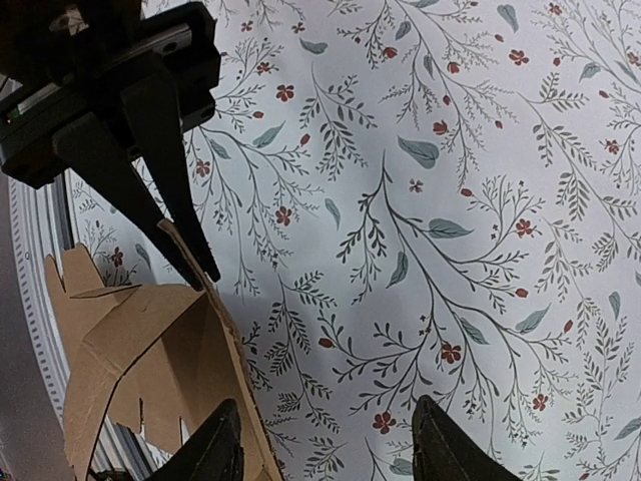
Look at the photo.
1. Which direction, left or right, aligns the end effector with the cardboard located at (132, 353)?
Left.
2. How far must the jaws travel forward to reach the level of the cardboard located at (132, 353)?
About 3.2 cm.
